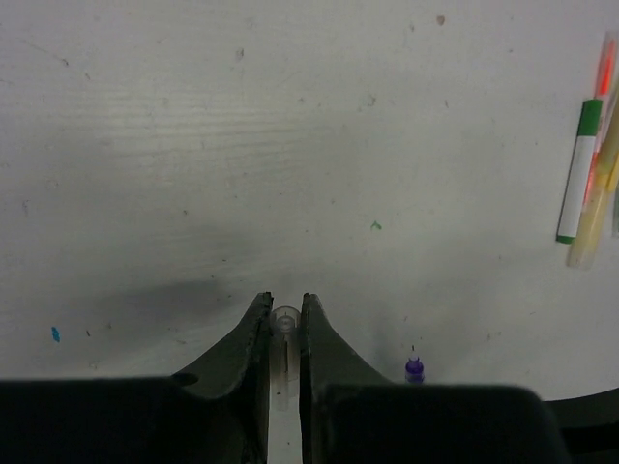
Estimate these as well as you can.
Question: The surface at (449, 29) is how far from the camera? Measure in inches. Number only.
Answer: 8.7

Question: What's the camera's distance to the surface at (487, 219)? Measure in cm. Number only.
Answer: 27.2

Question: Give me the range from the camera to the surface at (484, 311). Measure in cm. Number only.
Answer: 28.9

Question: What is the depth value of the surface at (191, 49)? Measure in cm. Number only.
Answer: 15.1

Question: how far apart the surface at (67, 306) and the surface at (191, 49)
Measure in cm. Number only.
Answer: 11.2

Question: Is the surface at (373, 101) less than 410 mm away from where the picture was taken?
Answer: Yes.

